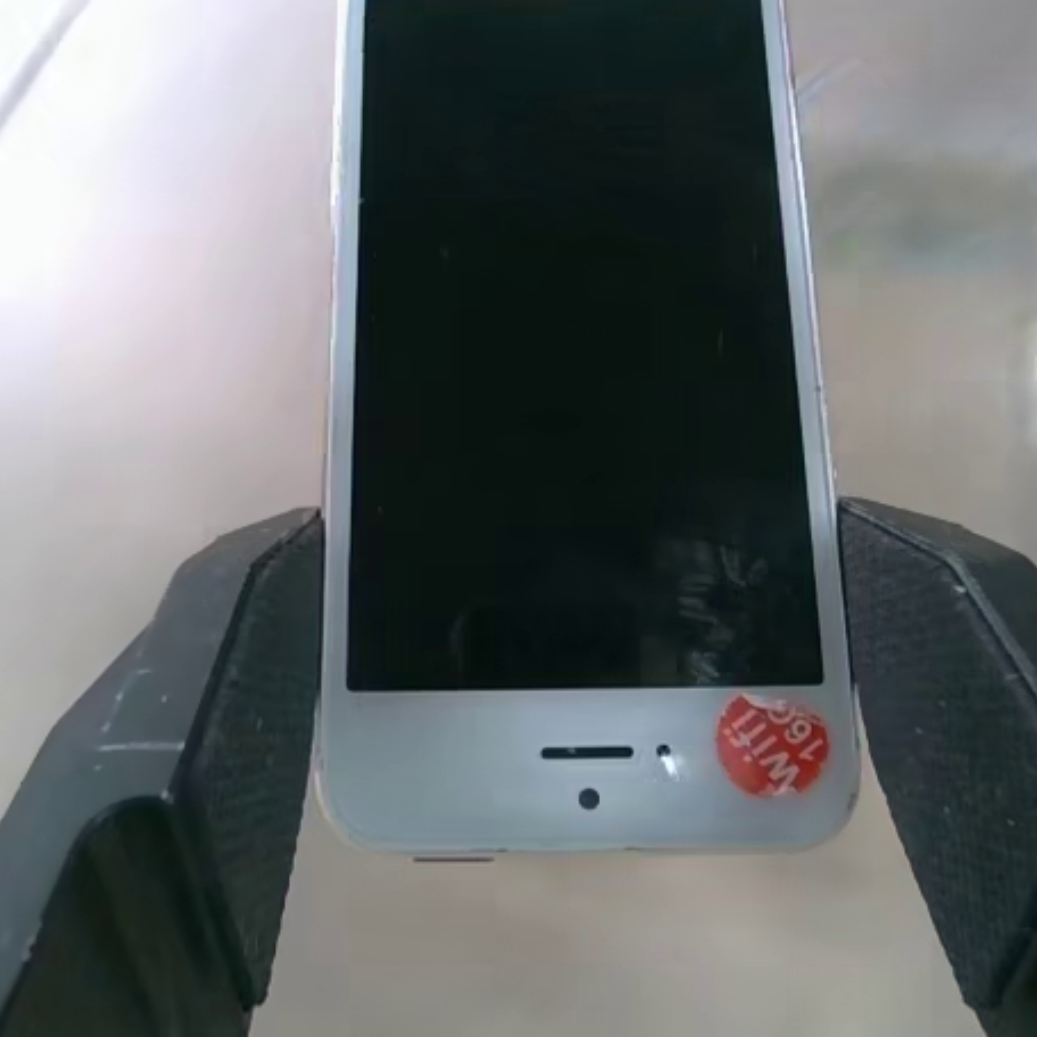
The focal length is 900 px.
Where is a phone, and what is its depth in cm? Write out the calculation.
Location: (568, 397)
Edges: (331, 401), (821, 401)
Span in pixels = 821 − 331 = 490 px
Physical span ≈ 5.8 cm
Depth = focal length × physical span ÷ span in pixels = 900 × 5.8 ÷ 490 = 10.7 cm
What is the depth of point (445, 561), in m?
0.104
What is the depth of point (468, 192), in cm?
11.4
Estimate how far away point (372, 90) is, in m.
0.118
